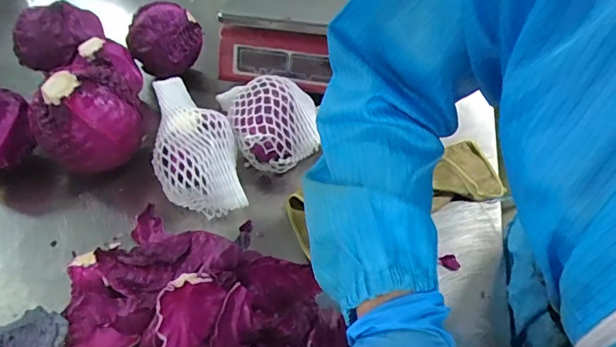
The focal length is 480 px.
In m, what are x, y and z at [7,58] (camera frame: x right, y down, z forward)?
(-0.519, -0.198, 0.823)

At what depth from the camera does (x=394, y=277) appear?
30.6 centimetres

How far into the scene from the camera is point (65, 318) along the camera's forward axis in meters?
0.430

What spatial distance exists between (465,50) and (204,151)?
0.304 m

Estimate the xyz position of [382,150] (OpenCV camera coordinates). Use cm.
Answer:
(5.5, -1.7, 35.4)

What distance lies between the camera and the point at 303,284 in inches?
18.48

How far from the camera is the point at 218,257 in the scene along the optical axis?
1.462 feet

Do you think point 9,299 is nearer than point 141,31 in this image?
Yes

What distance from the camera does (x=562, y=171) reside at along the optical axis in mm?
237

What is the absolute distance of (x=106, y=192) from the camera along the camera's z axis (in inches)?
22.93

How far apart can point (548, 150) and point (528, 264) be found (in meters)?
0.237

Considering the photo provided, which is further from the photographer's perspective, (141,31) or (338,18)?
(141,31)

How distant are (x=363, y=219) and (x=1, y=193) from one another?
0.485 meters

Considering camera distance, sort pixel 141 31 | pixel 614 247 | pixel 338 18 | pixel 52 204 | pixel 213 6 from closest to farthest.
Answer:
pixel 614 247, pixel 338 18, pixel 52 204, pixel 141 31, pixel 213 6

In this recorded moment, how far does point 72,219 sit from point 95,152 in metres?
0.084

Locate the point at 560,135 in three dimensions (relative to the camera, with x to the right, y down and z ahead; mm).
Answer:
(126, -19, 239)

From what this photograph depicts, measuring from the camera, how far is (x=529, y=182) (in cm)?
26.5

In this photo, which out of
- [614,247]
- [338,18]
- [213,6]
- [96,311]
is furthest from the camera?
[213,6]

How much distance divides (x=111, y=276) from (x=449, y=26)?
371 millimetres

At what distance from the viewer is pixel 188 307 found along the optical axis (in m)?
0.419

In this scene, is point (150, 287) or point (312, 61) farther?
point (312, 61)

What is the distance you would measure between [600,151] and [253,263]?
31.4 centimetres

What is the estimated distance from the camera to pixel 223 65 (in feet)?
2.332
